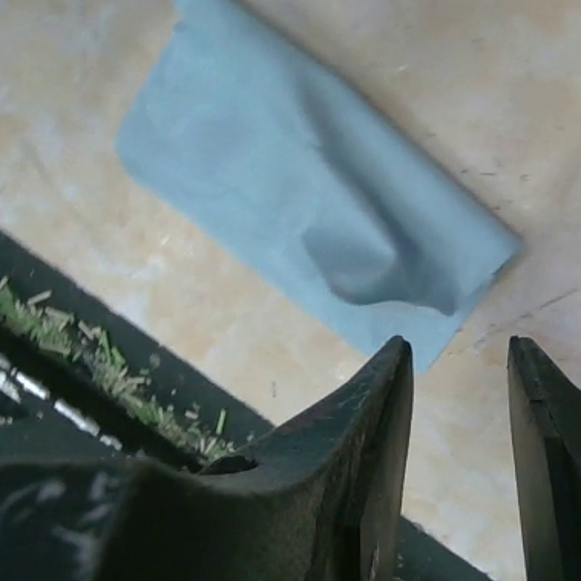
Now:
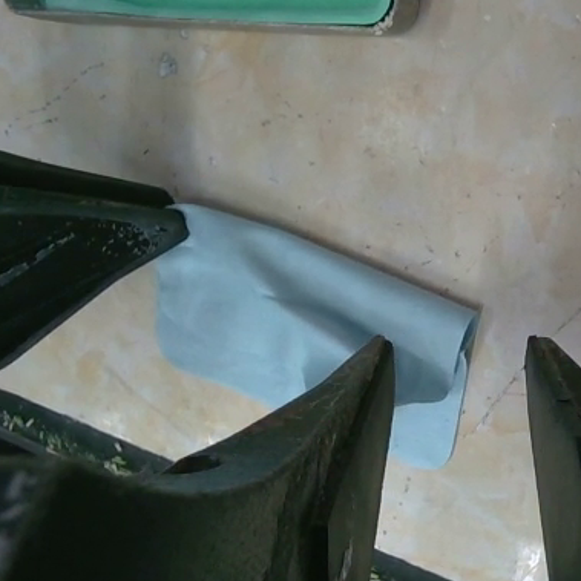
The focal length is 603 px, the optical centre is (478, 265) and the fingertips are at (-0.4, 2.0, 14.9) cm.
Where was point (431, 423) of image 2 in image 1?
[423, 331]
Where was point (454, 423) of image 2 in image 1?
[446, 338]
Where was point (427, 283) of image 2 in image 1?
[478, 194]
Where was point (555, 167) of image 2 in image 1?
out of view
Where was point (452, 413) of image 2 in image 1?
[449, 328]
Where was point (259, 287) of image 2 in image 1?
[304, 131]
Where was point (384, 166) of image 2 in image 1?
[487, 64]
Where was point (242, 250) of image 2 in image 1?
[297, 85]
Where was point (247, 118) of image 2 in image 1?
out of view
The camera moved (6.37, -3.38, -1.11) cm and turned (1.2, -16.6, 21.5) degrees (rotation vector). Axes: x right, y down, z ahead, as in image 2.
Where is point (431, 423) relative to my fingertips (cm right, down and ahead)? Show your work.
Same point in image 1: (423, 331)
Lens distortion: small
With the camera's turn undone = (423, 331) rotated by (-1.2, 16.6, -21.5) degrees = (627, 328)
Parallax in x = 627 − 431 = 196 px
Pixels from centre = 627 − 478 = 149 px
Depth = (focal length × move right − pixels from centre × move ahead) / parallax = (603 × 6.37 − 149 × (-1.11)) / 196 = (3841.11 − (-165.39)) / 196 = 4006.5 / 196 = 20.4 cm
Right of the camera = (x − centre x) × depth / focal length = (431 − 478) × 20.4 / 603 = -1.6 cm
Down from the camera = (y − centre y) × depth / focal length = (423 − 265) × 20.4 / 603 = 5.3 cm
Offset = (right, down, depth) − fingertips = (-1.6, 5.3, 20.4) − (-0.4, 2.0, 14.9) = (-1.2, 3.3, 5.5) cm
Would closing now pinch that exact spot? no
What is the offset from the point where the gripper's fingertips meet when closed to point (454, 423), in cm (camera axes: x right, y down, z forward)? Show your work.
Same point in image 1: (446, 338)
Lens distortion: small
With the camera's turn undone = (446, 338) rotated by (-1.2, 16.6, -21.5) degrees = (652, 327)
Parallax in x = 652 − 454 = 198 px
Pixels from centre = 652 − 478 = 174 px
Depth = (focal length × move right − pixels from centre × move ahead) / parallax = (603 × 6.37 − 174 × (-1.11)) / 198 = (3841.11 − (-193.14)) / 198 = 4034.25 / 198 = 20.4 cm
Right of the camera = (x − centre x) × depth / focal length = (454 − 478) × 20.4 / 603 = -0.8 cm
Down from the camera = (y − centre y) × depth / focal length = (423 − 265) × 20.4 / 603 = 5.3 cm
Offset = (right, down, depth) − fingertips = (-0.8, 5.3, 20.4) − (-0.4, 2.0, 14.9) = (-0.4, 3.3, 5.5) cm
Would closing now pinch that exact spot? no
